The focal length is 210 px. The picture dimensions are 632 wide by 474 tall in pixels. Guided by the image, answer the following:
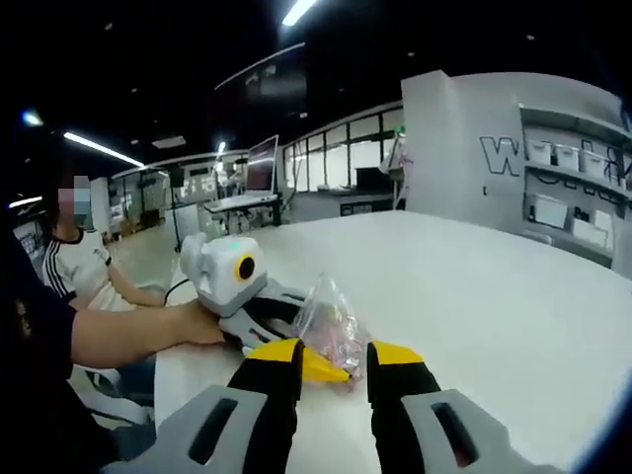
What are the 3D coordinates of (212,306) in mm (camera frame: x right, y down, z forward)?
(-112, 58, 173)

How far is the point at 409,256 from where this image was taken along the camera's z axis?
518 millimetres

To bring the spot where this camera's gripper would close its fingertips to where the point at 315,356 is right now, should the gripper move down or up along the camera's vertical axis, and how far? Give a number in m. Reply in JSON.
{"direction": "down", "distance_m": 0.030}

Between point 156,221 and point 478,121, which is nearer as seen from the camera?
point 478,121

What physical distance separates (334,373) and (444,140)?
294.3 cm

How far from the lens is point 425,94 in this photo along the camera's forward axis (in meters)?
2.095

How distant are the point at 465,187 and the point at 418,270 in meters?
2.485

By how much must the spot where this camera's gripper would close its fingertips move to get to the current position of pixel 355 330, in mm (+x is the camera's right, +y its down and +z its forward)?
(12, 20, 48)

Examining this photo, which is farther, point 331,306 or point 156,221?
point 156,221

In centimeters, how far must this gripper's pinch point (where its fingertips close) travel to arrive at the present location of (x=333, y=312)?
4.9

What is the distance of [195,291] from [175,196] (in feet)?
11.887

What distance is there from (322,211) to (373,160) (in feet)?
6.136

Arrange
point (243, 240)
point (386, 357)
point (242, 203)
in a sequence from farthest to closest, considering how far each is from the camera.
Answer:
point (242, 203)
point (243, 240)
point (386, 357)

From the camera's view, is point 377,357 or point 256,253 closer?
point 377,357

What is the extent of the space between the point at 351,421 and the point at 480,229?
3.333 feet

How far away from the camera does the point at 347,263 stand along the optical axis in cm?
48.2

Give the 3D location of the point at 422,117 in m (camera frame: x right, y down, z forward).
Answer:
(1.283, -1.788, 2.281)

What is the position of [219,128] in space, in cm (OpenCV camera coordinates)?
(-55.8, -59.9, 83.6)

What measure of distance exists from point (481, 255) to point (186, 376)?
71.0 centimetres

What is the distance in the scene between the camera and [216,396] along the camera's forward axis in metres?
0.051

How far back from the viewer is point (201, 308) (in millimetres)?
198

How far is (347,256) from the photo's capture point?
0.525 m

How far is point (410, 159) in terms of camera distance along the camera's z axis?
261.3 cm

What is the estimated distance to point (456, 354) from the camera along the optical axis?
0.193m

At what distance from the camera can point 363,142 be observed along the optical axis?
12.725 ft

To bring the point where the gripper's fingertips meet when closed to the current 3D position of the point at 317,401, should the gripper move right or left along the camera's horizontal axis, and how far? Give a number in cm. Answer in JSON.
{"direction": "left", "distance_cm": 2.2}

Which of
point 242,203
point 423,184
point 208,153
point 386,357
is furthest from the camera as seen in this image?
point 208,153
